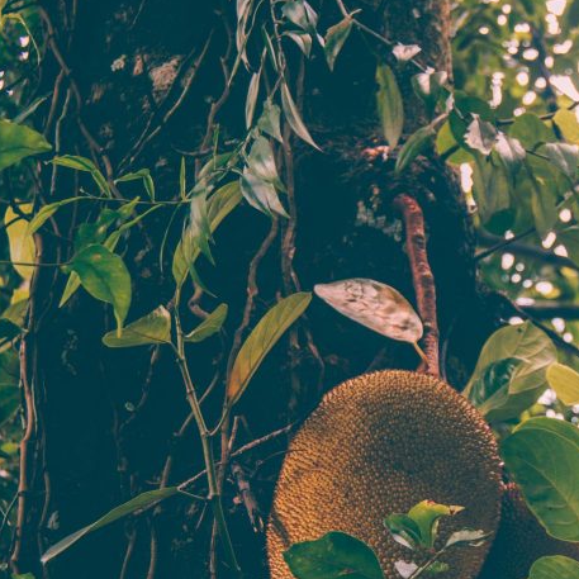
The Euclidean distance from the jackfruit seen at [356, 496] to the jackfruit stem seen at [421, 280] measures 0.31 metres.
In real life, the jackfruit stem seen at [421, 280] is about 0.20 metres long.
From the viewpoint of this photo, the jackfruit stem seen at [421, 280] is 1.64 metres away.
